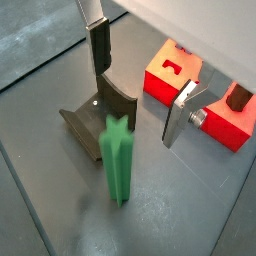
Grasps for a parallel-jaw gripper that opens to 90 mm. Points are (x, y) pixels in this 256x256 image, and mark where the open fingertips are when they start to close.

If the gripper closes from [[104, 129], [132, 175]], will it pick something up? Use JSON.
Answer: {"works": true}

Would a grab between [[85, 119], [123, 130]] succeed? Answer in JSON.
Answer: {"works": false, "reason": "finger_hits_object"}

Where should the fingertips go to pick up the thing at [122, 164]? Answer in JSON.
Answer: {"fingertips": [[93, 153], [141, 148]]}

